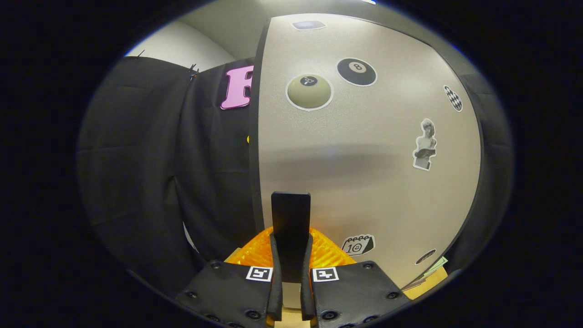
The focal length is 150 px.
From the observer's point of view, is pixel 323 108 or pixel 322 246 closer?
pixel 322 246

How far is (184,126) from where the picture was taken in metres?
0.680

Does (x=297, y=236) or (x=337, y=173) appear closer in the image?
(x=297, y=236)

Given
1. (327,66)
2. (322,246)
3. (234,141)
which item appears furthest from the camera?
(234,141)

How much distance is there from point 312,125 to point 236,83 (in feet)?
2.534

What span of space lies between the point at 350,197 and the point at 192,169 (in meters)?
0.832

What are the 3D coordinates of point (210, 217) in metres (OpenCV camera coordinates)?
(-0.461, 0.318, 0.690)

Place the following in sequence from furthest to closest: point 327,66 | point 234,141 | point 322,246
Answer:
point 234,141 → point 327,66 → point 322,246

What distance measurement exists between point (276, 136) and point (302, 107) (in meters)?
0.042

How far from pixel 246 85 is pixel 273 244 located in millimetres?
825

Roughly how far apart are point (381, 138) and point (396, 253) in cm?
18.1

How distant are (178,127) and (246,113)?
1.695 ft

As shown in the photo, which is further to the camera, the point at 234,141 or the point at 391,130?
the point at 234,141

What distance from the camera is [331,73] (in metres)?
0.122

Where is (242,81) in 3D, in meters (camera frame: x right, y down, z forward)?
(-0.271, -0.539, 0.640)

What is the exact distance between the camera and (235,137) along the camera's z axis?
666 millimetres

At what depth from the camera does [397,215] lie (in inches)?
4.96

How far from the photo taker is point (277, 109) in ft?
0.454

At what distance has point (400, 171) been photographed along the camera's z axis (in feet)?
0.395

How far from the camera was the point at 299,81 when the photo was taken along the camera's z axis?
130 mm

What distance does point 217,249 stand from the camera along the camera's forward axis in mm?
722

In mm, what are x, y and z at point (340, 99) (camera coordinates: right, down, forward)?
(47, -77, 124)

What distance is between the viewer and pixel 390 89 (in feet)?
0.363
